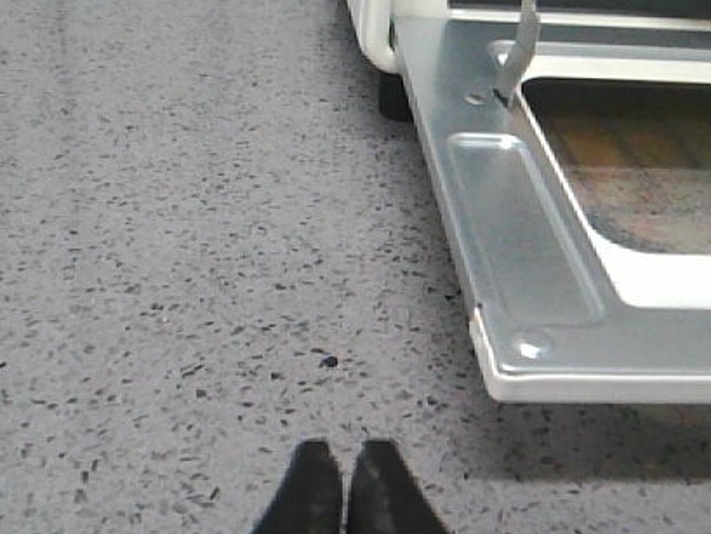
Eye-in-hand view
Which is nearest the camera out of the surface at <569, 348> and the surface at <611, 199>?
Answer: surface at <569, 348>
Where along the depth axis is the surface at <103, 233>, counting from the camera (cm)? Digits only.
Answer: 24
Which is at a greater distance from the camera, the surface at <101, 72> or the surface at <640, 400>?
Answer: surface at <101, 72>
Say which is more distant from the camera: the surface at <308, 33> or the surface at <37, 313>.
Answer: surface at <308, 33>
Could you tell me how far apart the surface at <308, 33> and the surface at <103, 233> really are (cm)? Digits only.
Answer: 17
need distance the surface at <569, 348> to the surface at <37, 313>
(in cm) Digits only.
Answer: 13
